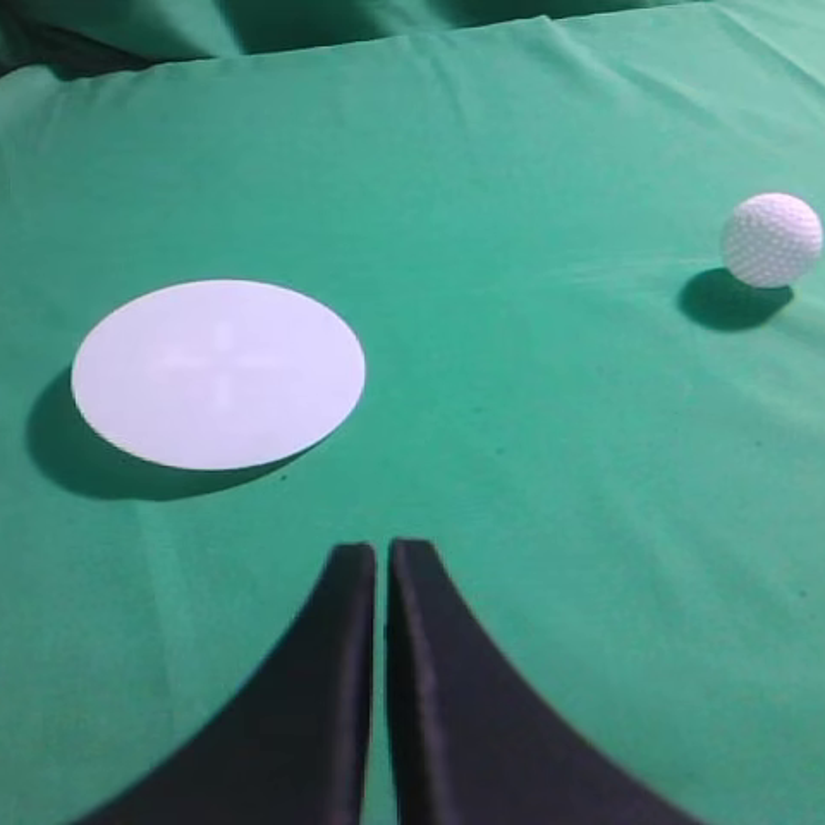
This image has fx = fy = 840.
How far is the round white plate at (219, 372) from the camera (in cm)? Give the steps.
Real size ≈ 12.0 cm
Opposite edges: (71, 375), (365, 375)
Apparent size = 365 − 71 = 294 px
Distance from the camera = focal length × real size / apparent size = 840 × 12.0 / 294 = 34.3 cm
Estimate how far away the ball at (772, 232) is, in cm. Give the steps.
Real size ≈ 4.0 cm
Opposite edges: (772, 193), (772, 289)
Apparent size = 289 − 193 = 96 px
Distance from the camera = focal length × real size / apparent size = 840 × 4.0 / 96 = 35.0 cm
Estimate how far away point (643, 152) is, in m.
0.489
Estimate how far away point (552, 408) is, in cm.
32.9
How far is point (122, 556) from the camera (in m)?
0.289
